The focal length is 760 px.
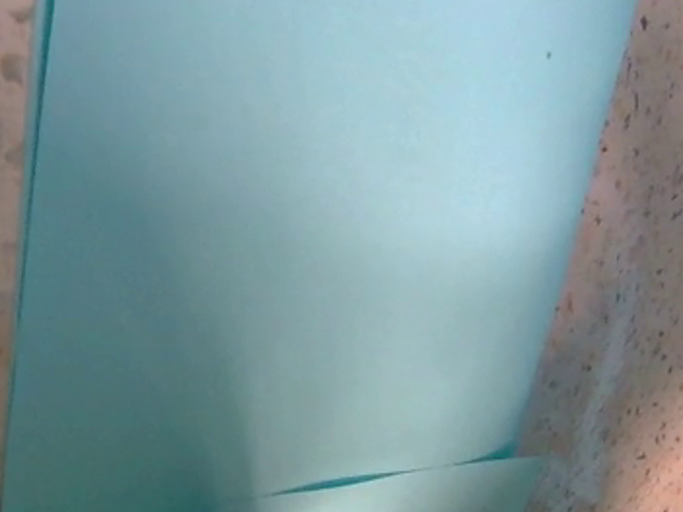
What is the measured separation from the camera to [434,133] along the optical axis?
104mm

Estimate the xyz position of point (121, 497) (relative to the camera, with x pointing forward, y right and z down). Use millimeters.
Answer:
(80, -24, 26)

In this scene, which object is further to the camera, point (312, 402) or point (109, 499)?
point (312, 402)

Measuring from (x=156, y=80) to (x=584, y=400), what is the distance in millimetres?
122

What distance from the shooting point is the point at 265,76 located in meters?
0.081

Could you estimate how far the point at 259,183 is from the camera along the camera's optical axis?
0.276ft

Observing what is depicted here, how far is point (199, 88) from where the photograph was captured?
75 millimetres

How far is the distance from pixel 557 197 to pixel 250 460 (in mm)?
70

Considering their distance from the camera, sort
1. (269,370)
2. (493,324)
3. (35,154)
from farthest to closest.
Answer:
(493,324) > (269,370) > (35,154)

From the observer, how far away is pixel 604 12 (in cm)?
12.8

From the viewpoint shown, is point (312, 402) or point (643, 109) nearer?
point (312, 402)

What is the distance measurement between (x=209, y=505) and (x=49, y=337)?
0.110 ft

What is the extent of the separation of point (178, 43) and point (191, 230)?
0.74 inches

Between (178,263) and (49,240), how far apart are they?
0.050 feet

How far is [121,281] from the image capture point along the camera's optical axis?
7.3 centimetres

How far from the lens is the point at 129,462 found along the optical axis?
0.261 feet

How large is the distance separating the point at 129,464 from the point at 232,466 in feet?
0.053

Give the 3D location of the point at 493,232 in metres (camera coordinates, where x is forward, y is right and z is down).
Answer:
(0.121, 0.023, -0.003)

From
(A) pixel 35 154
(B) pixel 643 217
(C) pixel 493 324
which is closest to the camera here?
(A) pixel 35 154

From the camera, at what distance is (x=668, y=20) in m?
0.146

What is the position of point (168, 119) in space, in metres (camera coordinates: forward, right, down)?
(0.073, -0.017, -0.013)

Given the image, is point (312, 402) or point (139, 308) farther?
point (312, 402)

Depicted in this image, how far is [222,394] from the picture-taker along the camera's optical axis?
88 millimetres
